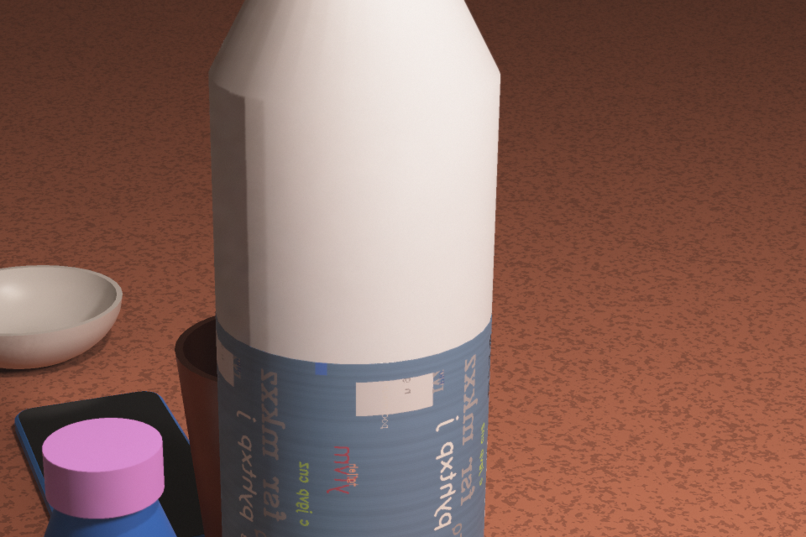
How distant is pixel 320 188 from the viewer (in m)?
0.44

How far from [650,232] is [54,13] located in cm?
87.9

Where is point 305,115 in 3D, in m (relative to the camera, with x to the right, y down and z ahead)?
(-0.027, -0.043, 0.437)

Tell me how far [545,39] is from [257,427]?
46.26 inches

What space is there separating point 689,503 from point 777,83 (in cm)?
81.6

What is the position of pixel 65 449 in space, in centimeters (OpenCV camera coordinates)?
(-8.5, 4.6, 39.6)

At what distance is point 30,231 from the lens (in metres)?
1.03

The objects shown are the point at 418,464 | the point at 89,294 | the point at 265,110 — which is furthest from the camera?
the point at 89,294

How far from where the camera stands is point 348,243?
44.9 cm

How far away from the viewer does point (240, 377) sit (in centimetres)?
48.1

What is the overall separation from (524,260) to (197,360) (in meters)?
0.42

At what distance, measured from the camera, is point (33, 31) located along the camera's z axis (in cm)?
160.5

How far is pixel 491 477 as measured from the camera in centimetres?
72.3

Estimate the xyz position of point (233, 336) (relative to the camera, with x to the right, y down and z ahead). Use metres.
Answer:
(-0.052, 0.021, 0.479)

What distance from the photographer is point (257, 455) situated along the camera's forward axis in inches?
19.07

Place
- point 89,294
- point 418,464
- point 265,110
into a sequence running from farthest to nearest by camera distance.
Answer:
point 89,294, point 418,464, point 265,110

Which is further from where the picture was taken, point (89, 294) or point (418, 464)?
point (89, 294)

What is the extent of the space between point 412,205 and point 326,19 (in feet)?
0.19

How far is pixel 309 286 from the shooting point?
17.91 inches

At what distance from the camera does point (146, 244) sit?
3.318 ft

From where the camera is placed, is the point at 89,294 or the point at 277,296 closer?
the point at 277,296
